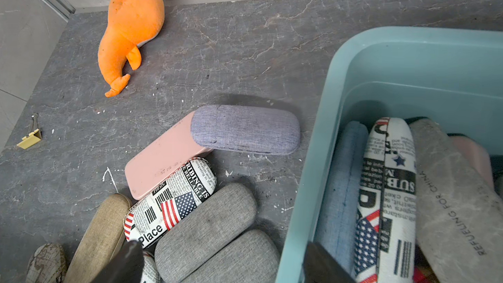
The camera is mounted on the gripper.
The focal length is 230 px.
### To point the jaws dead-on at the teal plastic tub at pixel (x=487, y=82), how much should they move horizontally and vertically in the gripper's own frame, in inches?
7.7 inches right / 1.3 inches up

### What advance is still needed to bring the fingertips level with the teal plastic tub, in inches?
4.2 inches

